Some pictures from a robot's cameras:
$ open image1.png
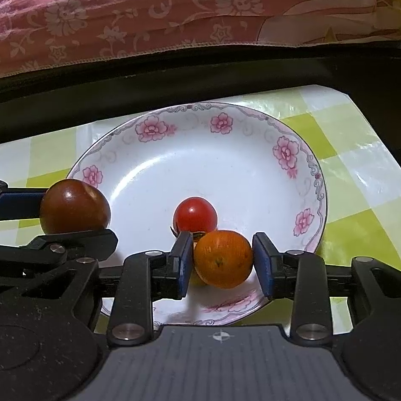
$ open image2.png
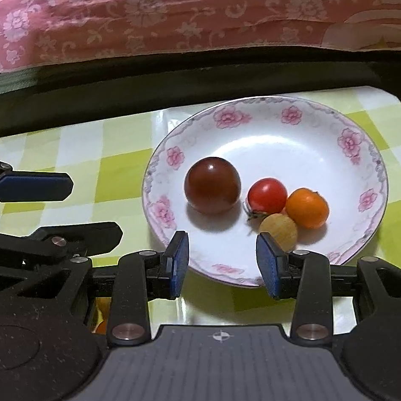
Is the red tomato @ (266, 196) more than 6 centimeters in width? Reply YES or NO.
NO
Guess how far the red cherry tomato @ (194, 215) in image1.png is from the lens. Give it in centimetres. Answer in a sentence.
The scene depth at the red cherry tomato @ (194, 215) in image1.png is 18.7 centimeters.
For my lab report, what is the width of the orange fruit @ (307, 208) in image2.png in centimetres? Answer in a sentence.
The orange fruit @ (307, 208) in image2.png is roughly 3.1 centimeters across.
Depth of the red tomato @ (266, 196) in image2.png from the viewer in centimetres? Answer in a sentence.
From the lens, the red tomato @ (266, 196) in image2.png is about 21.7 centimeters away.
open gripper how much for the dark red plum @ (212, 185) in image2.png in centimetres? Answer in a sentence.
The dark red plum @ (212, 185) in image2.png has a width of 4.1 centimeters.
